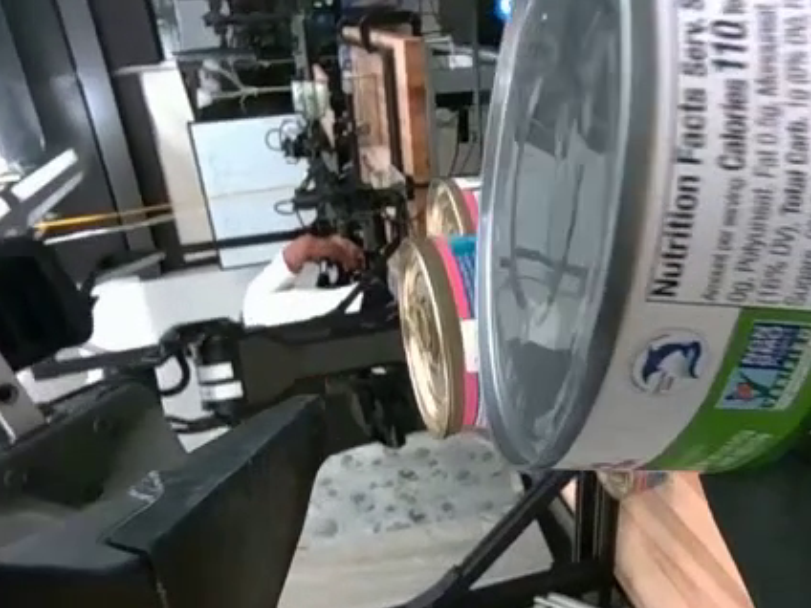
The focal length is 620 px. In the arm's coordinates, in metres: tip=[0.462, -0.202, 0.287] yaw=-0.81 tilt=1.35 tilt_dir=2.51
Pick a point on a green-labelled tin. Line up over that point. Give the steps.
Green-labelled tin: pixel (750, 230)
Going straight down, the gripper lands at: (519, 425)
Gap right in the picture ~ 0.029 m
Gap up in the picture ~ 0.047 m
Picture right, in the arm's axes = (cos(yaw), sin(yaw)) = (cos(-0.81), sin(-0.81)) = (0.689, -0.724)
Picture up, in the arm's axes = (-sin(yaw), cos(yaw)) = (0.724, 0.689)
Move = gap right * picture right + gap up * picture up = 0.029 * (0.689, -0.724) + 0.047 * (0.724, 0.689) = (0.054, 0.011) m
Target = tip + move = (0.462, -0.202) + (0.054, 0.011) = (0.516, -0.191) m
Distance to move = sqrt(0.054**2 + 0.011**2) = 0.055 m
Lined up before the move (within 0.02 m)? 0.055 >= 0.02, so no
